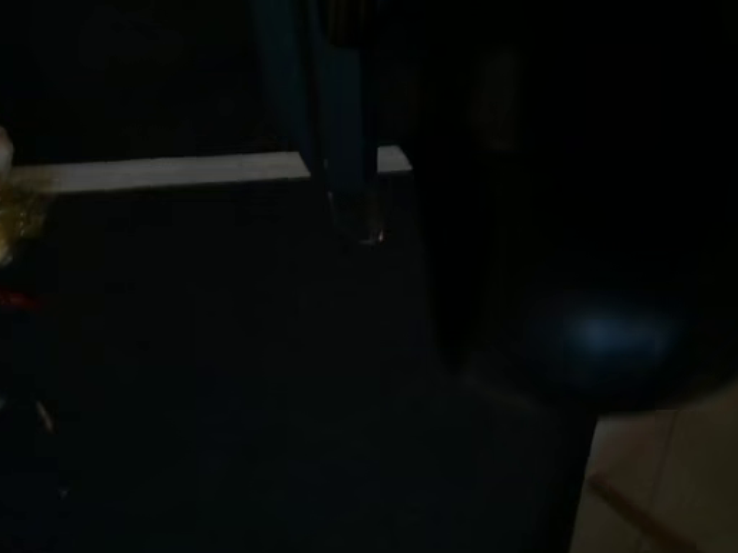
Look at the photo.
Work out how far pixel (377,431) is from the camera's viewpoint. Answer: Roughly 74.9 centimeters
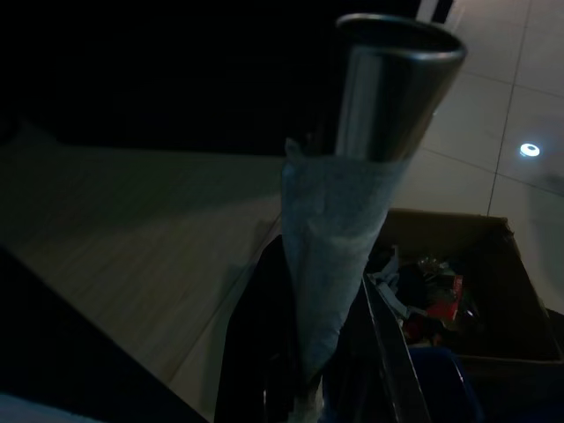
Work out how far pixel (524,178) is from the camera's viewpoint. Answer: Roughly 91.0 centimeters
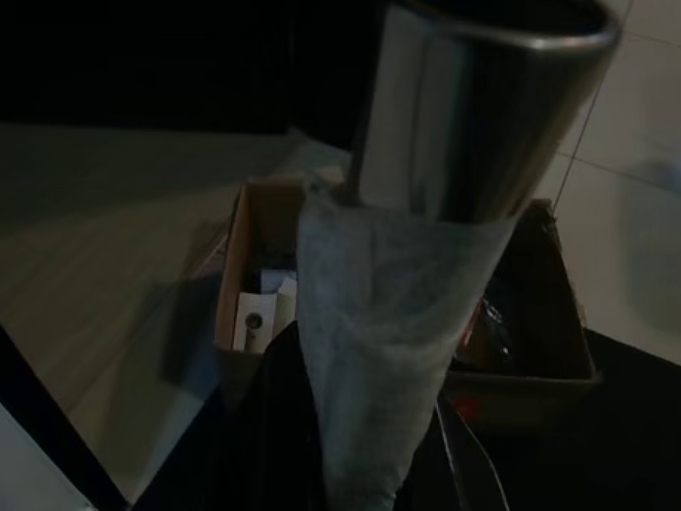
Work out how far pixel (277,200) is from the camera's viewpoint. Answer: Roughly 77.7 centimeters
